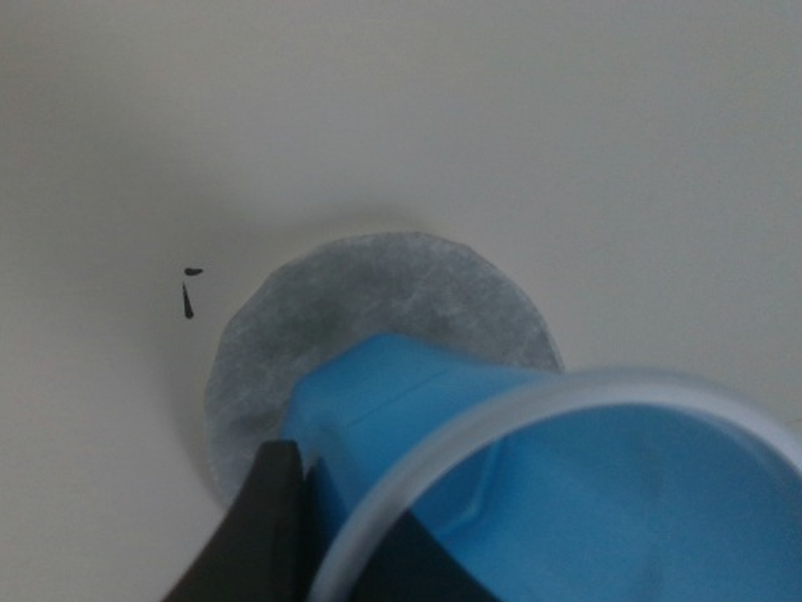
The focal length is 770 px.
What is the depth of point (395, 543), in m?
0.087
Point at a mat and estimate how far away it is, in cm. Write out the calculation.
Pixel: (379, 322)
Edge pixels: (205, 402), (509, 280)
Size in the image = sqrt((509 - 205)^2 + (402 - 280)^2) = 328 px
Real size: about 8.2 cm
Distance from the camera = focal length * real size / size in the image = 770 * 8.2 / 328 = 19.2 cm
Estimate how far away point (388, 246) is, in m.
0.190
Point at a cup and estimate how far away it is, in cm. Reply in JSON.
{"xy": [549, 491], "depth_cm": 15.2}
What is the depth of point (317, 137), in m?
0.197
